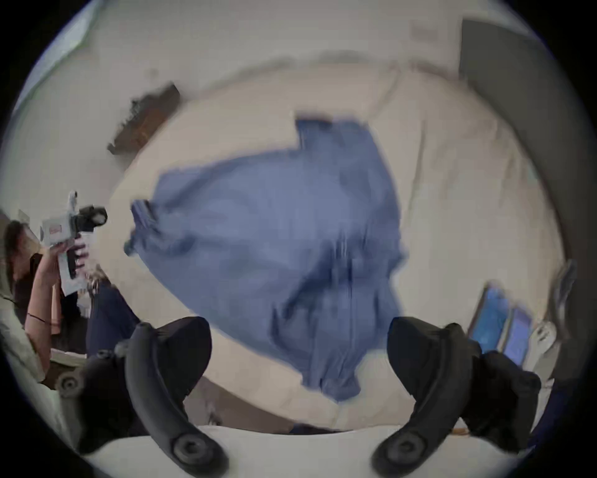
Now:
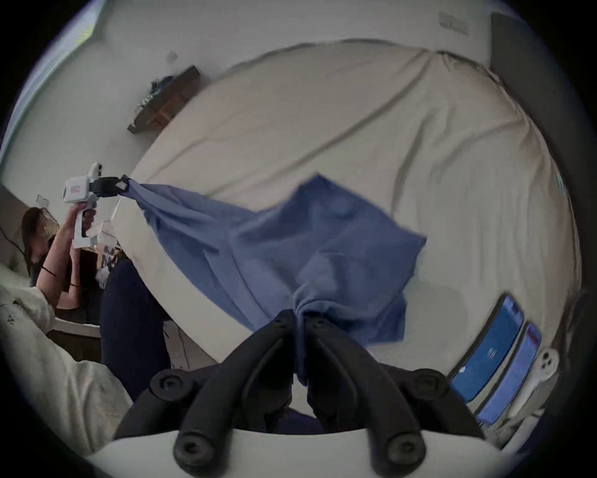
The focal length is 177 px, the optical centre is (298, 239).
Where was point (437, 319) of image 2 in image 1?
[430, 317]
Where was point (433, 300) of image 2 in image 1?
[423, 302]
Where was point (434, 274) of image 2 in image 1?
[421, 280]
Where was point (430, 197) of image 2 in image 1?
[409, 216]
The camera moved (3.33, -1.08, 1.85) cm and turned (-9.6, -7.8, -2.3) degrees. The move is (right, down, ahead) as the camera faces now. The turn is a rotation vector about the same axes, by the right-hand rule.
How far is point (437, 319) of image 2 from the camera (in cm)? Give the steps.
Same point in image 1: (430, 317)
Lens distortion: too large to triangulate
Depth by eye: about 15.4 cm
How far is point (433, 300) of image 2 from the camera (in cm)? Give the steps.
Same point in image 1: (423, 302)
Lens distortion: too large to triangulate
Depth by eye: about 16.3 cm
